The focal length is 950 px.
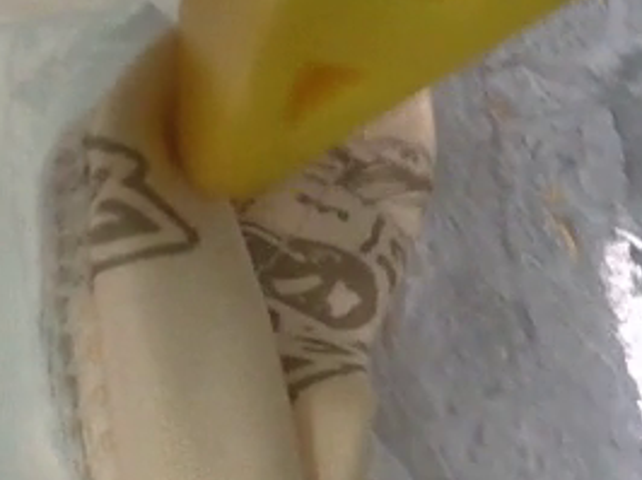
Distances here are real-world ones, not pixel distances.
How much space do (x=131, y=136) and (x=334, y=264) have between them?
2.3 cm

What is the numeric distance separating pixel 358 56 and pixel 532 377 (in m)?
0.082

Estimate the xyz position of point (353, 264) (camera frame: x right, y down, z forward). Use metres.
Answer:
(0.003, 0.002, 0.092)

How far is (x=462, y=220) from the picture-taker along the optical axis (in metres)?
0.154

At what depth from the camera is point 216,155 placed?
76 millimetres

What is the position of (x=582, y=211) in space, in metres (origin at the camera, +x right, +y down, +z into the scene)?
(0.041, -0.004, 0.154)

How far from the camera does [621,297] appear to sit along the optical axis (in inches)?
5.76

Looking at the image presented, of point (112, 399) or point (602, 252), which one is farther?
point (602, 252)

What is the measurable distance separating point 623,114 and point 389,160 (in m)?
0.073

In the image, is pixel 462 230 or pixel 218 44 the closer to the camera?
pixel 218 44

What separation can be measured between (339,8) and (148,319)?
0.027 meters

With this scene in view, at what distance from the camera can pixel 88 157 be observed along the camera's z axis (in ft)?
0.265

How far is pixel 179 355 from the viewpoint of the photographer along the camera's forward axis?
7.0cm

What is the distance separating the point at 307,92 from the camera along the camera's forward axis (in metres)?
0.073

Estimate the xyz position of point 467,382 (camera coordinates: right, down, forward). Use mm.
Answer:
(21, 21, 141)

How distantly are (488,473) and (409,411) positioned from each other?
0.014 metres

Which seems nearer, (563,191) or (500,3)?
(500,3)

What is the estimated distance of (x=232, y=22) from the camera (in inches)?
2.86

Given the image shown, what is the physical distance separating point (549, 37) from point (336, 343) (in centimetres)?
10.4

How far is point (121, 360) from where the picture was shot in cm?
7.0

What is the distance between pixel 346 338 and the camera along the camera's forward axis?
86 mm
